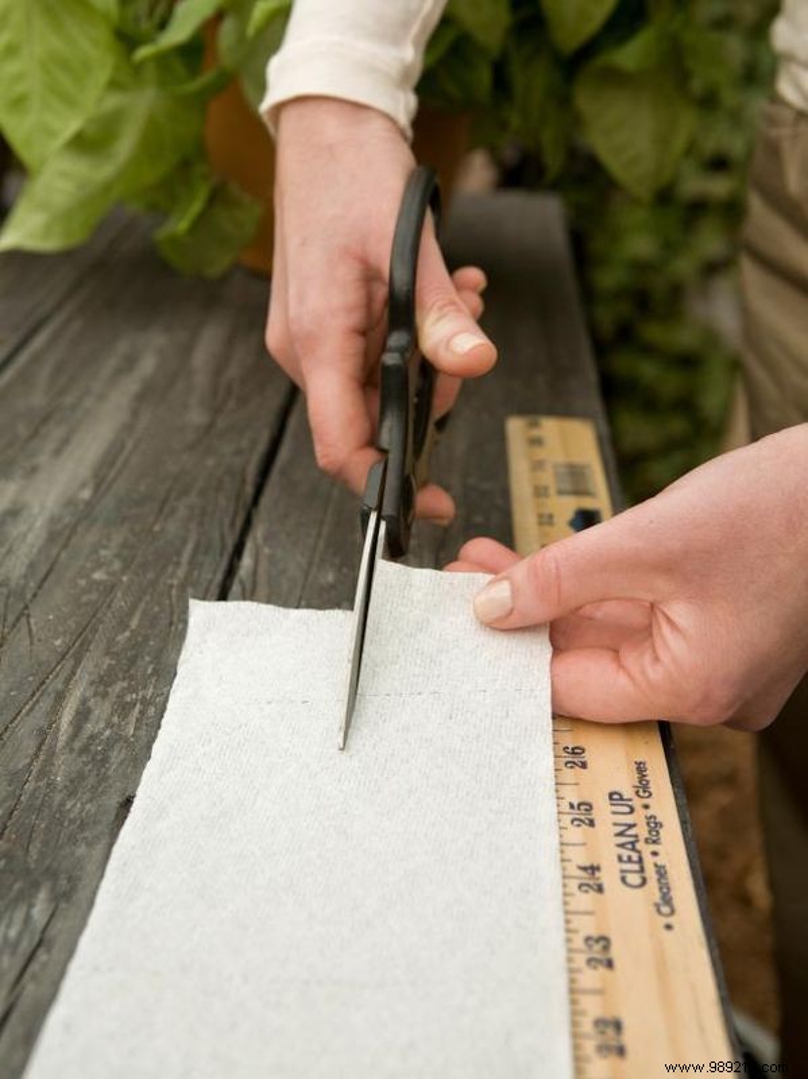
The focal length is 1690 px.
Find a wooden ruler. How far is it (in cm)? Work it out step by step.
Position in the image: (614, 826)
Endpoints: (538, 416), (662, 1074)
Size in pixels = sqrt((662 - 538)^2 + (1074 - 416)^2) = 670 px
Real size: about 20.9 cm
Distance from the camera = focal length * real size / size in pixels = 1690 * 20.9 / 670 = 52.7 cm
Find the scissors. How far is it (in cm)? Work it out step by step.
Position in the image: (395, 417)
Endpoints: (343, 749), (424, 166)
Size in pixels = sqrt((424 - 343)^2 + (749 - 166)^2) = 589 px
Real size: about 21.1 cm
Distance from the camera = focal length * real size / size in pixels = 1690 * 21.1 / 589 = 60.5 cm
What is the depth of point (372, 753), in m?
0.56
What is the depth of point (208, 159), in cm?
87.9
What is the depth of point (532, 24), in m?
0.84
